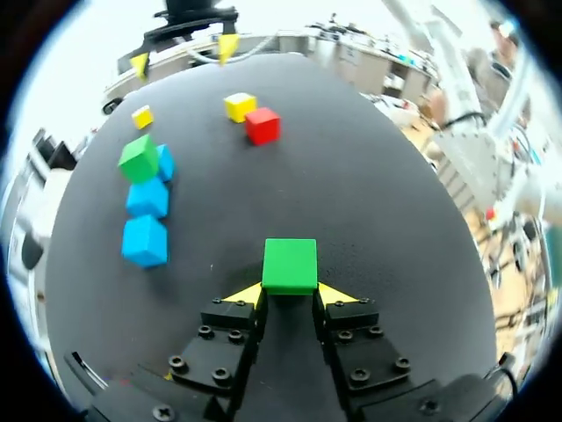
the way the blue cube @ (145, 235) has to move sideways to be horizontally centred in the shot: right.
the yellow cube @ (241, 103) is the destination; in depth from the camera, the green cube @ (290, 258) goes farther
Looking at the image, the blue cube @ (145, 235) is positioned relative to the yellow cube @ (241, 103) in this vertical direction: down.
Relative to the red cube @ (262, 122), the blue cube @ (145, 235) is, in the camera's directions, 0.080 m to the left, 0.111 m down and 0.067 m back.
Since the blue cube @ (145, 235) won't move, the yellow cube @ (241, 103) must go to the left in the image to meet it.
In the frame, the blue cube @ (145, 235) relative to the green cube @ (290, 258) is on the left.
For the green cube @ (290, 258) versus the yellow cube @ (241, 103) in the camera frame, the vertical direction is down.
